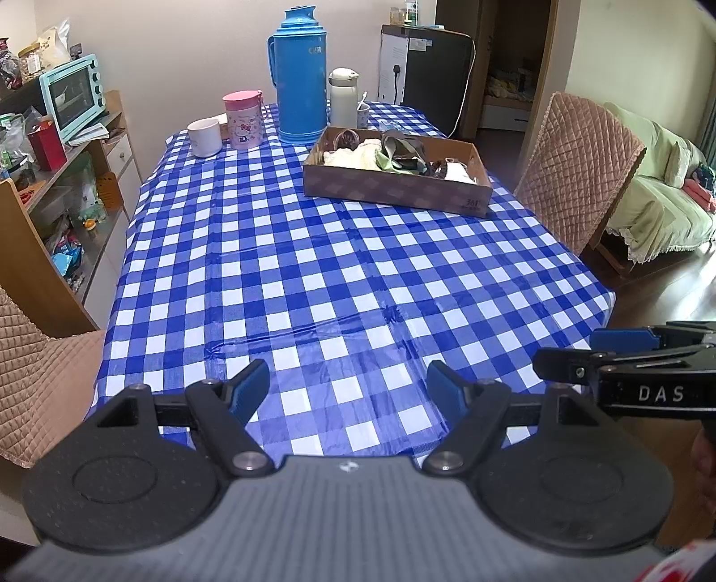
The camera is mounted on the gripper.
Q: Give the 3D distance separating the spot at 142,291 and the shallow cardboard box at 394,188.
A: The distance is about 17.5 inches.
Q: How far away from the viewer does the blue checked table at 340,278 sit?
A: The camera is 18.1 inches from the blue checked table at 340,278.
Q: What's the z-distance of the shallow cardboard box at 394,188 from the camera?
A: It's 22.2 inches away.
Q: Give the depth of the blue thermos at 300,76 relative to the camera.
A: Roughly 26.3 inches from the viewpoint.
Q: Between the spot at 389,362 and the spot at 142,291, what's closest to the camera?
A: the spot at 389,362
Q: Less than 17 inches from the camera: is that where the spot at 573,238 is?
A: no
Q: Compute the norm of the vector from the blue thermos at 300,76 to the blue checked table at 340,278.
A: 20.8 inches or so.
